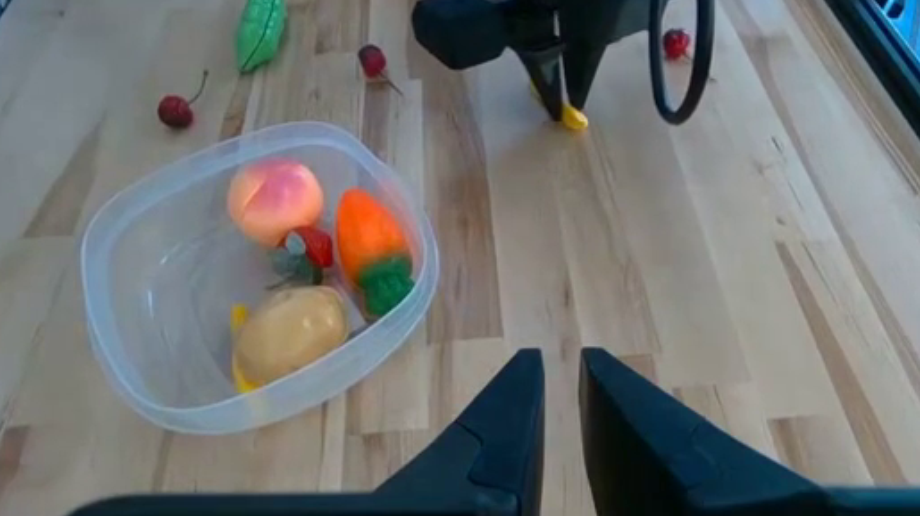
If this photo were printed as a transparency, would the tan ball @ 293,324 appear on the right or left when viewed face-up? left
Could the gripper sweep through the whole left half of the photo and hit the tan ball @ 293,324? yes
